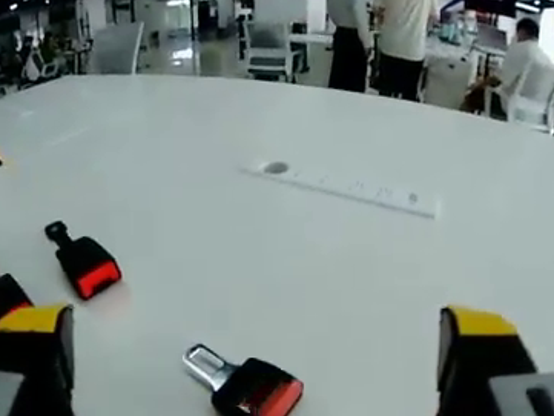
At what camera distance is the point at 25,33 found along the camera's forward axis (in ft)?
13.200

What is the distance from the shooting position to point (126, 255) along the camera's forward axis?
33.0cm

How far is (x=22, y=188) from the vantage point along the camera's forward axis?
0.434 meters

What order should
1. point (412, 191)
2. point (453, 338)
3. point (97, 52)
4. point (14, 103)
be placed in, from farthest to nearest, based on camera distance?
point (97, 52) > point (14, 103) > point (412, 191) > point (453, 338)

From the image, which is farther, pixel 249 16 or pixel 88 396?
pixel 249 16

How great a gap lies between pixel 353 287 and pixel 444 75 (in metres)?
2.789

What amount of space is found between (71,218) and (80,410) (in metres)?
0.279

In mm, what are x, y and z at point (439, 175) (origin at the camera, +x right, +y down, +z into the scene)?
(280, -47, 504)

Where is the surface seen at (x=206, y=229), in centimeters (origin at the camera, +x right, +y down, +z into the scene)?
(-8.3, 2.6, 37.8)

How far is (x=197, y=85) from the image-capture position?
40.98 inches

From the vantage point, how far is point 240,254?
346mm

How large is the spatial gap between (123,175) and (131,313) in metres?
0.291

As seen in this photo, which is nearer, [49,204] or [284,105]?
[49,204]

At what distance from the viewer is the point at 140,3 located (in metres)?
4.946

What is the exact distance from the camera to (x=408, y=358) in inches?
9.26

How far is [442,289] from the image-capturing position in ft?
0.976

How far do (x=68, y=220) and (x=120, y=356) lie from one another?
9.42 inches

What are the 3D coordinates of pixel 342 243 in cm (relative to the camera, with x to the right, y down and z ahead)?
(7.5, 4.1, 36.3)

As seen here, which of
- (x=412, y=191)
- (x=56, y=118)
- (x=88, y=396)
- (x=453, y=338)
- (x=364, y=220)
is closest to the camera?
(x=453, y=338)

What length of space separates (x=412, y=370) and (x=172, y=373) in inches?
7.43

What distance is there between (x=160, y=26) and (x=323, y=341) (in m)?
6.380

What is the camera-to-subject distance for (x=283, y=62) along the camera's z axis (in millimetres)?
2907

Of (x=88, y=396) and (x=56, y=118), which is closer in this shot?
(x=88, y=396)
